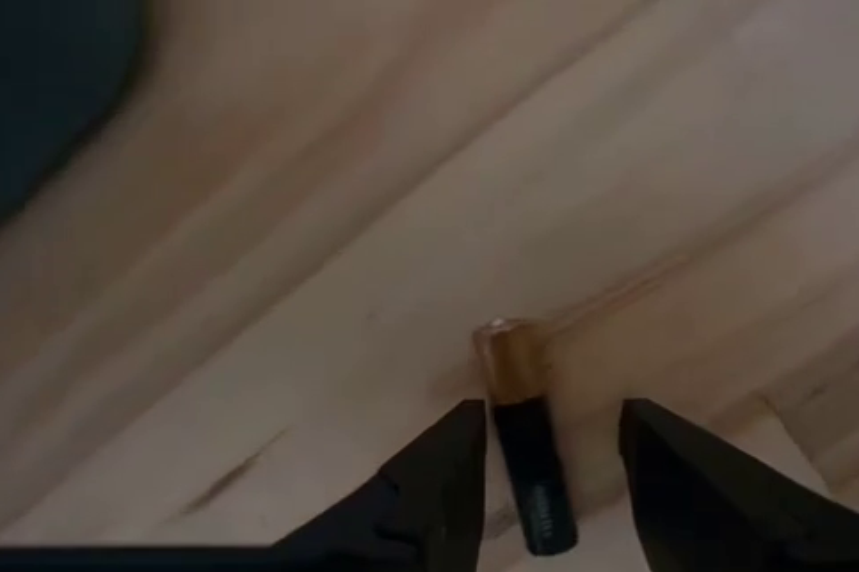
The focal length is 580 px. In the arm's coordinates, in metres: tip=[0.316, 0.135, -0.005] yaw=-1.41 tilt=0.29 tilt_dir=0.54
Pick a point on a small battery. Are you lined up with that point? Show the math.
Small battery: pixel (507, 340)
Spot straight below the gripper: (551, 425)
Error right in the picture: about -0.007 m
Error up in the picture: about 0.017 m
Picture right, in the arm's axes = (cos(yaw), sin(yaw)) = (cos(-1.41), sin(-1.41)) = (0.160, -0.987)
Picture up, in the arm's axes = (-sin(yaw), cos(yaw)) = (0.987, 0.160)
Move = error right * picture right + error up * picture up = -0.007 * (0.160, -0.987) + 0.017 * (0.987, 0.160) = (0.016, 0.010) m
Goal = tip + move = (0.316, 0.135) + (0.016, 0.010) = (0.332, 0.145) m
Length of the move = sqrt(0.016^2 + 0.010^2) = 0.019 m
Lined up (within 0.02 m)? 0.019 < 0.02, so yes
